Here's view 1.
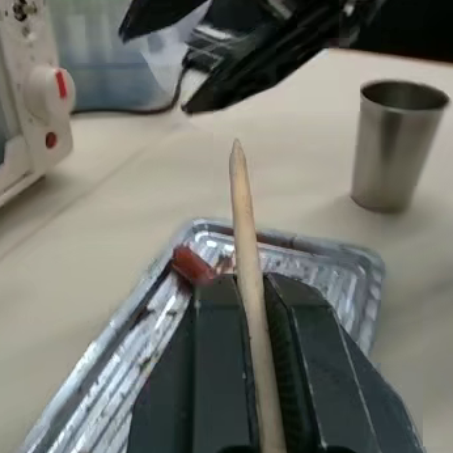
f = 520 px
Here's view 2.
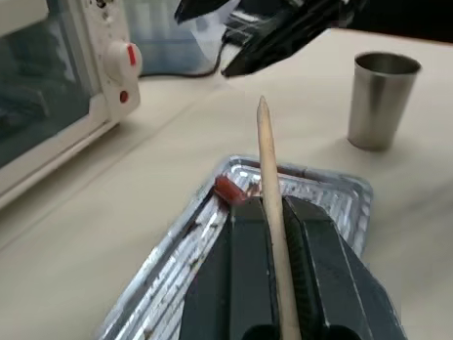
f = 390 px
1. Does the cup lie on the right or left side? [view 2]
right
